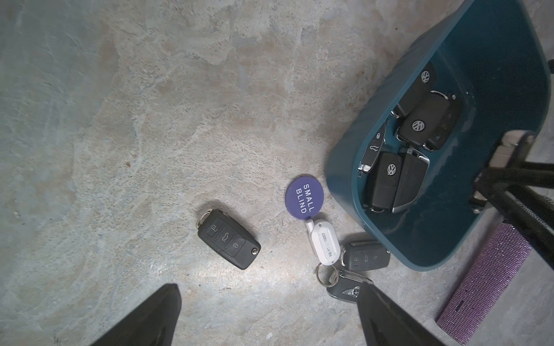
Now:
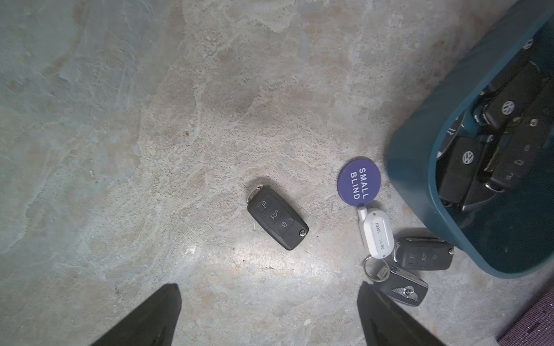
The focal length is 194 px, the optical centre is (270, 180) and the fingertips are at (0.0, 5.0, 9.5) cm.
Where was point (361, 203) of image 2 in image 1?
[308, 216]
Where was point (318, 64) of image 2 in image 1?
[257, 93]
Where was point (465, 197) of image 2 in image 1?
[393, 202]
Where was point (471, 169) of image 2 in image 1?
[395, 179]
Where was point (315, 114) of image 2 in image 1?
[258, 138]
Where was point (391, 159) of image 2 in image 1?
[330, 175]
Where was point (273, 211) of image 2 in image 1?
[224, 234]
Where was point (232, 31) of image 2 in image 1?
[169, 64]
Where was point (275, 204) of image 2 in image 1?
[225, 227]
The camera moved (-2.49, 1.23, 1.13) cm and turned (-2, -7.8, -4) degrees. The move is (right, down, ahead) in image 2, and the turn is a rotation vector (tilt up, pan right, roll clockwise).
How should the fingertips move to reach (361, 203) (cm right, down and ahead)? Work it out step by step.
Same point in image 1: (308, 216)
Lens distortion: small
Corrected for the turn = (308, 216) rotated by (2, 7.8, 4) degrees = (334, 214)
Parallax in x = 334 - 361 = -27 px
Pixels from centre = 334 - 270 = 64 px
Depth = (focal length · move right - pixels from centre · move ahead) / parallax = (194 · (-2.49) - 64 · 1.13) / (-27) = (-483.06 - 72.32) / (-27) = -555.38 / (-27) = 20.6 cm
Right of the camera ≈ 9.8 cm
Down from the camera ≈ 2.2 cm
From the fingertips = (right, down, depth) - fingertips = (9.8, 2.2, 20.6) - (0.0, 5.0, 9.5) = (9.8, -2.8, 11.1) cm
If I closed now, would that point be between the fingertips? no
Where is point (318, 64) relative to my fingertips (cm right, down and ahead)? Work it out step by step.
Same point in image 1: (257, 93)
Lens distortion: small
Corrected for the turn = (257, 93) rotated by (2, 7.8, 4) degrees = (290, 85)
Parallax in x = 290 - 318 = -28 px
Pixels from centre = 290 - 270 = 20 px
Depth = (focal length · move right - pixels from centre · move ahead) / parallax = (194 · (-2.49) - 20 · 1.13) / (-28) = (-483.06 - 22.6) / (-28) = -505.66 / (-28) = 18.1 cm
Right of the camera ≈ 4.6 cm
Down from the camera ≈ -10.2 cm
From the fingertips = (right, down, depth) - fingertips = (4.6, -10.2, 18.1) - (0.0, 5.0, 9.5) = (4.6, -15.2, 8.6) cm
If I closed now, would that point be between the fingertips? no
